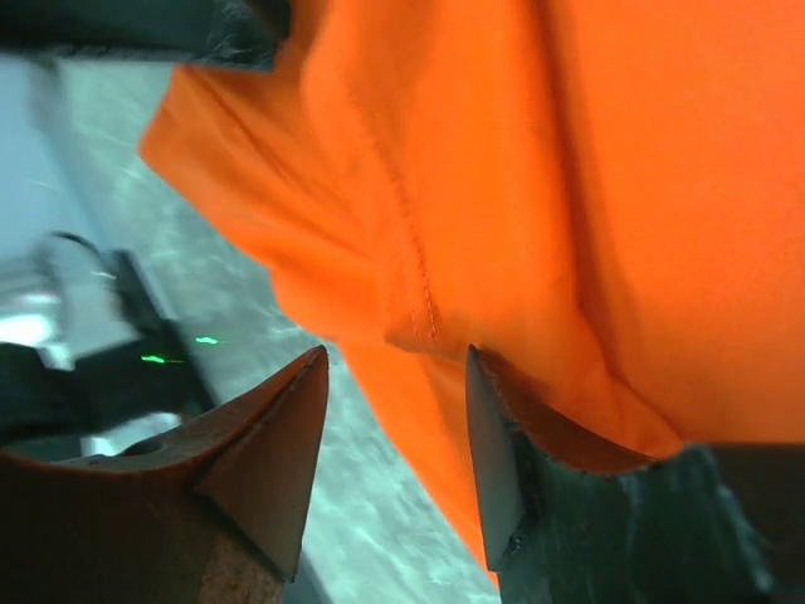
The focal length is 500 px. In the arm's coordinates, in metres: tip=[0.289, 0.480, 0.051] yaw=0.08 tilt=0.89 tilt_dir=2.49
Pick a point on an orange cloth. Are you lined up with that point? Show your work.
Orange cloth: at (557, 185)
Where the gripper would land, going straight down: (420, 349)
Error right in the picture ≈ 0.040 m
Error up in the picture ≈ 0.053 m
Picture right, in the arm's axes = (cos(yaw), sin(yaw)) = (cos(0.08), sin(0.08)) = (0.997, 0.080)
Picture up, in the arm's axes = (-sin(yaw), cos(yaw)) = (-0.080, 0.997)
Move = error right × picture right + error up × picture up = 0.040 × (0.997, 0.080) + 0.053 × (-0.080, 0.997) = (0.036, 0.056) m
Target = tip + move = (0.289, 0.480) + (0.036, 0.056) = (0.325, 0.536) m
Distance to move = √(0.036² + 0.056²) = 0.067 m
Lined up (within 0.02 m)? 0.067 ≥ 0.02, so no
